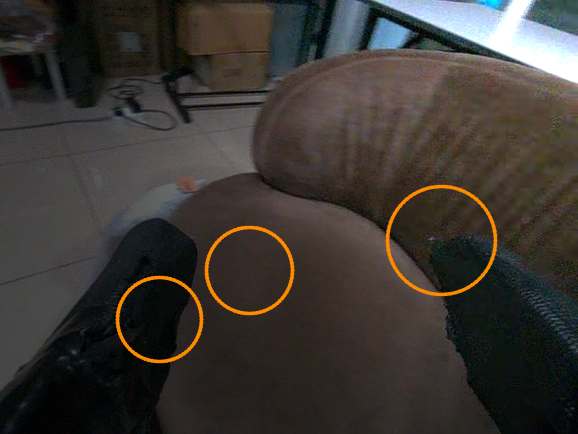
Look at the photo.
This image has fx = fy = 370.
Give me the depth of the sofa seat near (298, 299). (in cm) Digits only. 56
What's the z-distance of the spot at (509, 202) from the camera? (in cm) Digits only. 57
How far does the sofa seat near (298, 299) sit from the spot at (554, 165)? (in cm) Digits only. 43
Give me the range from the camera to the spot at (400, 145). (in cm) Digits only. 70
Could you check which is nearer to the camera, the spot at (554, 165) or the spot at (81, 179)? spot at (554, 165)
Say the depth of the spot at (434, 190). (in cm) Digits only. 66
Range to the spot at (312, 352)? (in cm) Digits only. 50
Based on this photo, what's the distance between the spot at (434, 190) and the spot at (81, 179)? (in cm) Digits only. 116
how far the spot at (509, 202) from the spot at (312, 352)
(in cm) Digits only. 38
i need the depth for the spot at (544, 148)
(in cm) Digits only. 56
